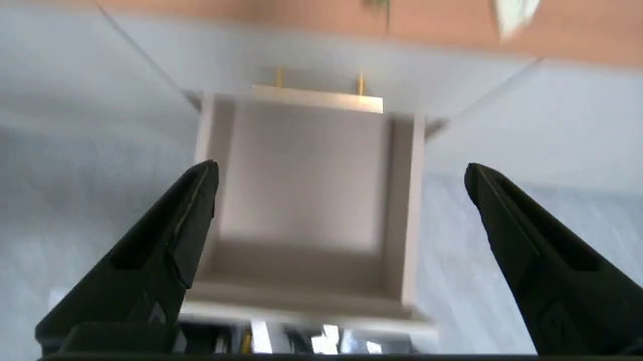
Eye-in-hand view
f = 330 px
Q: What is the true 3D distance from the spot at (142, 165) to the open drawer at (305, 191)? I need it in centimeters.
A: 60.8 cm
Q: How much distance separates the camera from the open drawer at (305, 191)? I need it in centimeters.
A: 65.9 cm
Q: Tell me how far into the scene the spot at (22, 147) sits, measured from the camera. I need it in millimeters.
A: 985 mm
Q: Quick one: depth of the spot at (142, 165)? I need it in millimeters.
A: 991 mm
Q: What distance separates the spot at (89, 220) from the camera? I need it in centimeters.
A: 98.1 cm
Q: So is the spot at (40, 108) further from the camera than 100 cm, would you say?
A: no
